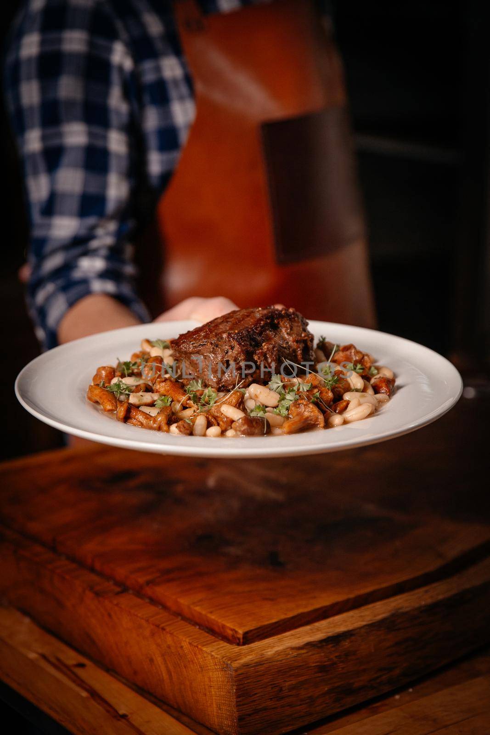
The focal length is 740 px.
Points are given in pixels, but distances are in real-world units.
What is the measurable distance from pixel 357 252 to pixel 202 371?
437mm

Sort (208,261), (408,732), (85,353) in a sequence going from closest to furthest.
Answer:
1. (408,732)
2. (85,353)
3. (208,261)

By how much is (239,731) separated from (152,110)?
2.79 feet

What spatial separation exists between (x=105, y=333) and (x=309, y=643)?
339mm

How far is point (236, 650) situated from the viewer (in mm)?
570

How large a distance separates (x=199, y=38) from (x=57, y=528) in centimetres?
63

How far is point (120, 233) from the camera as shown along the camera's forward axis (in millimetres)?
1016

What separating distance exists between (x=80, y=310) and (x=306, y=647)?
517 mm

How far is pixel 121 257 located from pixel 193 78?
0.85ft

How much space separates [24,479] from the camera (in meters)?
0.88

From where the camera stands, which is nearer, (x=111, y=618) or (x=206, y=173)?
(x=111, y=618)

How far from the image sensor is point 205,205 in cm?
91

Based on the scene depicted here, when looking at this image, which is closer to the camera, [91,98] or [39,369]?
[39,369]

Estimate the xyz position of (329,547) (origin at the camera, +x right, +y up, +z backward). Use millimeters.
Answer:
(80, -171, -700)

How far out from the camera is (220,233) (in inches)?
34.2

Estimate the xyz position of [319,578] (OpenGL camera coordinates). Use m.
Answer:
(0.07, -0.18, -0.65)

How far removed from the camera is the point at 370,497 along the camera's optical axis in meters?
0.81

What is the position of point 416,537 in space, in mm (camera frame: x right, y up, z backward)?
(165, -163, -706)

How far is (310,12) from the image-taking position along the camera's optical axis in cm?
103

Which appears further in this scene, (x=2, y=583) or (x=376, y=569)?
(x=2, y=583)

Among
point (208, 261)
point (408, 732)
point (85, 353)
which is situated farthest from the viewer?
point (208, 261)

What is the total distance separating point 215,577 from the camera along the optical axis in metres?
0.65

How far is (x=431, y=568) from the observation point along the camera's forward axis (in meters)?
0.65
